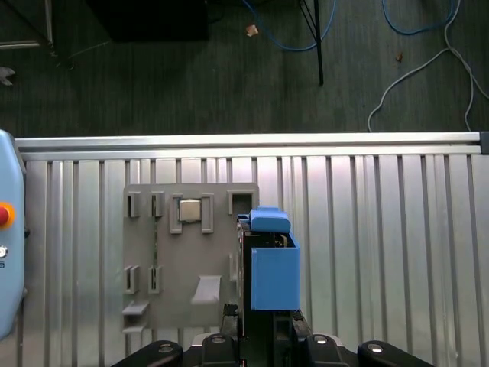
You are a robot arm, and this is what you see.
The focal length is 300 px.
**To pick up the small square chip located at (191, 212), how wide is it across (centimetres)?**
Around 3.1 centimetres across.

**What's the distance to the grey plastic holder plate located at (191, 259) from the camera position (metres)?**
Its depth is about 0.454 metres.

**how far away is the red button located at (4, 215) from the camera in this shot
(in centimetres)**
The red button located at (4, 215) sits about 40.5 centimetres away.

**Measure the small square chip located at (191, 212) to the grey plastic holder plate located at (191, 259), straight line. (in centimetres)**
They're about 7.1 centimetres apart.

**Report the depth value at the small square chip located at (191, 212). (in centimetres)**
Depth: 44.9 centimetres.

